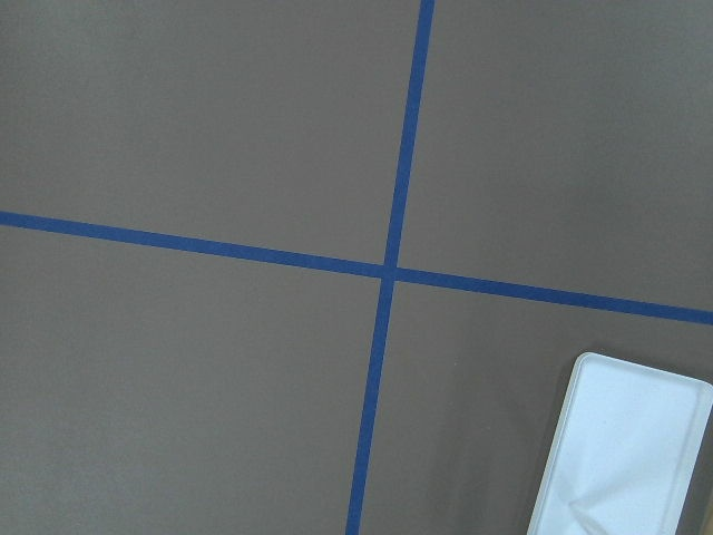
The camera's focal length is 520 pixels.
Prompt: How much distance separates the camera from point (569, 27) (inches)?
Response: The z-distance from the camera to point (569, 27) is 14.9 inches.

Prompt: Need depth of point (433, 428) from the camera. Report lengths in inches.
Response: The camera depth at point (433, 428) is 15.4 inches.

Prompt: What distance is point (97, 511) from the camera at (inches)?
Response: The distance from the camera to point (97, 511) is 15.4 inches.

Prompt: I want to know how far point (183, 483) is from the camera. Report lengths in inches.
Response: The range from the camera to point (183, 483) is 15.4 inches.

Prompt: please estimate depth for point (371, 234)
Report lengths in inches.
Response: Point (371, 234) lies at roughly 15.1 inches from the camera.

Prompt: does point (596, 392) exceed 6 inches in distance from the camera
True or false?
Response: True

Prompt: What's the camera's distance to point (492, 192) (inches)?
Response: The distance from the camera to point (492, 192) is 15.1 inches.

